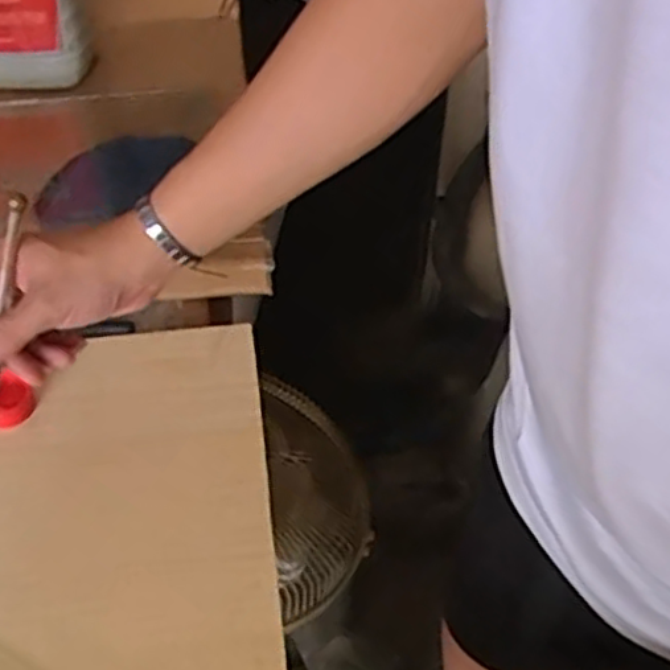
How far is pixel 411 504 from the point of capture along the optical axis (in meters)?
1.388

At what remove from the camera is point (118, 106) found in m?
0.861

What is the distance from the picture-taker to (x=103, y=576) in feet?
1.674

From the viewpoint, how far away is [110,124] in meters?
0.859

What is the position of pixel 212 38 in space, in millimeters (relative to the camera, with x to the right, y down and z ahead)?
(-134, -314, 943)

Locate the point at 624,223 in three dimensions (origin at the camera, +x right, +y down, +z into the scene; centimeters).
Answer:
(8.8, -3.3, 27.7)

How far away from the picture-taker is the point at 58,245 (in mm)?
494

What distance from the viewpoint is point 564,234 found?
311 mm

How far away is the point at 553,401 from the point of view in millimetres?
387

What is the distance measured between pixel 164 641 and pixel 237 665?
46 mm

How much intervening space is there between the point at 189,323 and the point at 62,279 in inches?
7.53

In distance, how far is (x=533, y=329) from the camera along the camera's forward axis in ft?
1.241

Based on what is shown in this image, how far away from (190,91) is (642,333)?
0.689m

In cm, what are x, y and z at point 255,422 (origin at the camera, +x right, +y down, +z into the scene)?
(-5.6, 6.2, 59.4)

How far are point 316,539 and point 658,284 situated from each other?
2.417 ft

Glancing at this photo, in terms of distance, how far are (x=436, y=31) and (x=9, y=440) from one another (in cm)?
37.9

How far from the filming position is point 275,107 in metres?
0.483
